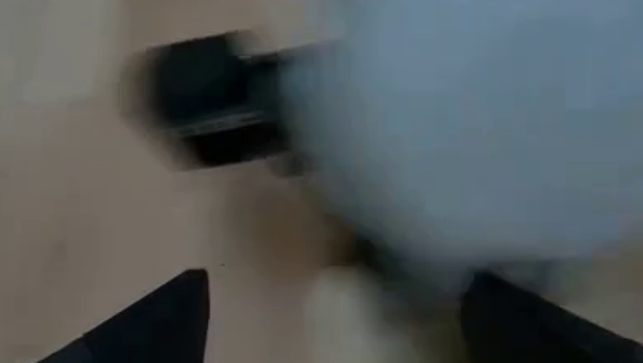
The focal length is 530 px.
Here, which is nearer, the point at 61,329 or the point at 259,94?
the point at 259,94

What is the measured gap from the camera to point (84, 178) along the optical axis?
0.25m

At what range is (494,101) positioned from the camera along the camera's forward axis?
0.281 ft

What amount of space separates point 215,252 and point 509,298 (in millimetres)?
150

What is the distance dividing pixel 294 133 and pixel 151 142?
0.11 m

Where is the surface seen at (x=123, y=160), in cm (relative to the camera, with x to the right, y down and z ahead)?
(-9.7, -1.0, 25.5)

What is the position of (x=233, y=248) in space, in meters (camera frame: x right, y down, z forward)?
(-0.037, 0.028, 0.221)

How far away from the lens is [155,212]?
0.24 meters

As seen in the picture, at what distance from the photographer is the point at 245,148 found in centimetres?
19.3

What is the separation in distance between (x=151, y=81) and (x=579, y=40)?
0.398ft

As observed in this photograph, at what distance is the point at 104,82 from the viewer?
0.936 feet

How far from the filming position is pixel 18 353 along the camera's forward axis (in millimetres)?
207

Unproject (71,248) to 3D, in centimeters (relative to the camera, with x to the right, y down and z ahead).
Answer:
(-11.3, 3.0, 23.1)

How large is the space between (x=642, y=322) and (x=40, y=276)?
0.23 m

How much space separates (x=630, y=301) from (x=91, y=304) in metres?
0.20

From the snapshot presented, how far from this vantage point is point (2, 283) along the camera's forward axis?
0.23 meters

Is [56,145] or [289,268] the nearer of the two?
[289,268]

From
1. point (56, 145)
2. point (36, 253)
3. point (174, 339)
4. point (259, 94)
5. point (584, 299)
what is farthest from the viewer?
point (56, 145)

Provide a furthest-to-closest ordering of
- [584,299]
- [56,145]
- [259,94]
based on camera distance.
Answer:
1. [56,145]
2. [584,299]
3. [259,94]

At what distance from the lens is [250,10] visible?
299mm

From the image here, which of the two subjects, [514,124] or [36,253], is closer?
[514,124]

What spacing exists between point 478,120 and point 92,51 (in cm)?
27.4

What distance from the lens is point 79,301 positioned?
21.7 centimetres
